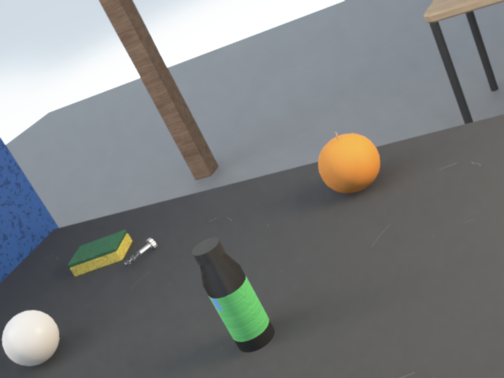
<question>how far away is the sponge seen at (100,253) from the camera in this shot
Reply in plain English.</question>
<answer>Looks like 41.7 inches.</answer>
<question>What's the camera's distance to the ball seen at (31,338)? Reply in plain English.</question>
<answer>Close to 33.3 inches.</answer>
<question>From this vantage point, how far off is the bottle seen at (233,296)? Reply in plain English.</question>
<answer>Roughly 26.7 inches from the viewpoint.</answer>
<question>The spot at (320,137) is how far from the camera? Reply in plain English.</question>
<answer>Close to 116.7 inches.</answer>
<question>Quick one: the spot at (353,155) or the bolt seen at (142,251), which is farther out from the camera? Reply in plain English.</question>
<answer>The bolt seen at (142,251) lies farther out.</answer>
<question>dist the sponge seen at (100,253) to the ball seen at (31,338)? Reply in plain English.</question>
<answer>Close to 9.2 inches.</answer>
<question>How much distance separates the camera from the spot at (161,333)? Reply in plain English.</question>
<answer>It's about 32.1 inches away.</answer>
